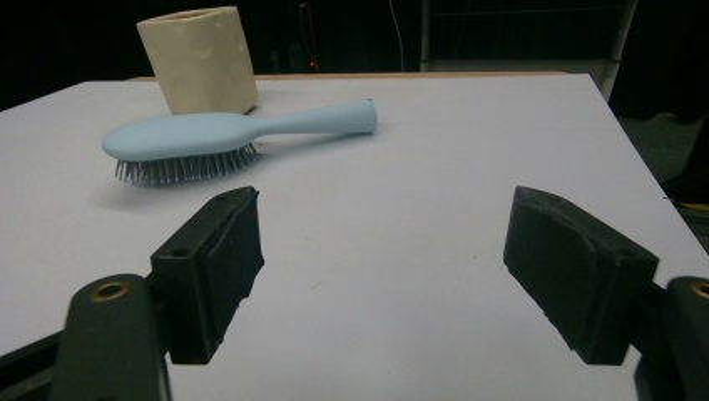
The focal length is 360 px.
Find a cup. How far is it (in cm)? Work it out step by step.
Pixel: (193, 39)
Edges: (157, 74), (248, 53)
Span in the image = √((248 − 157)² + (74 − 53)²) = 93 px
Physical span ≈ 9.4 cm
Depth = focal length × physical span / span in the image = 360 × 9.4 / 93 = 36.4 cm
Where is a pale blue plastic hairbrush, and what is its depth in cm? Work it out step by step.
Pixel: (181, 147)
Edges: (112, 156), (374, 124)
Span in the image = √((374 − 112)² + (156 − 124)²) = 264 px
Physical span ≈ 20.6 cm
Depth = focal length × physical span / span in the image = 360 × 20.6 / 264 = 28.1 cm
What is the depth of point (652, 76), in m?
1.602
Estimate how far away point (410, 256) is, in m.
0.199
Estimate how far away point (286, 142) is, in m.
0.339
